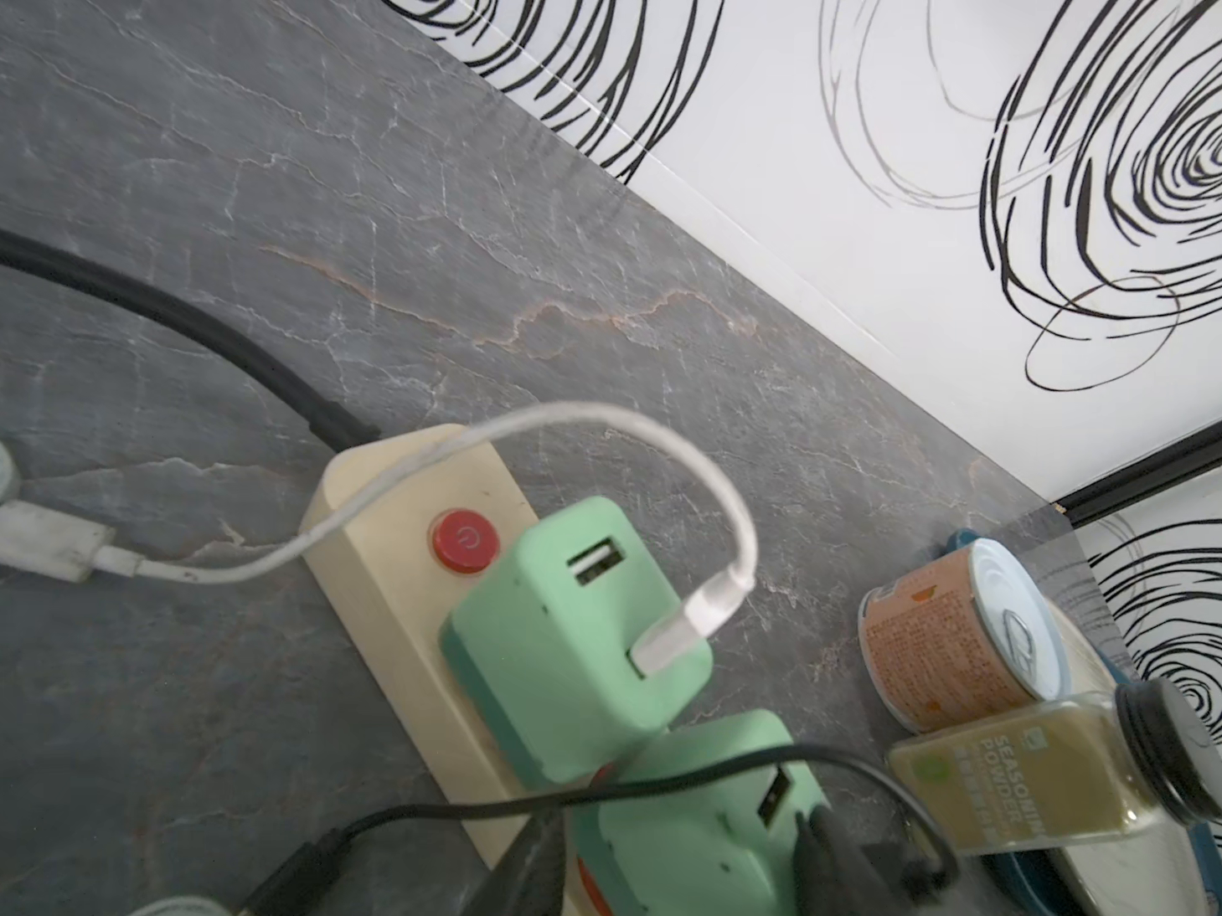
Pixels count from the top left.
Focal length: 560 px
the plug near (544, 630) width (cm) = 4.7
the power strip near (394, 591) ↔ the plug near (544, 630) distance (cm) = 4.9
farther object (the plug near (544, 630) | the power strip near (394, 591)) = power strip
